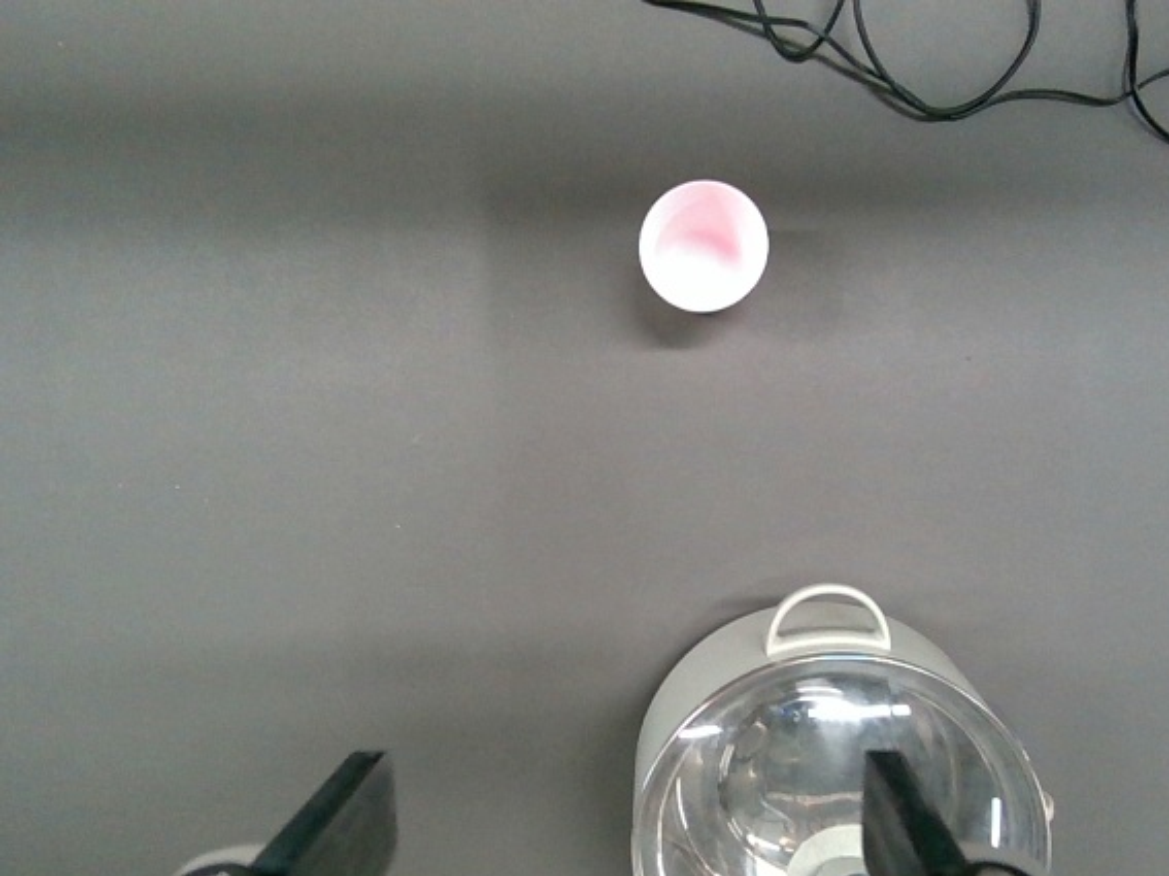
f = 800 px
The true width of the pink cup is 0.08 m.
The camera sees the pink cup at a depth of 0.53 m.
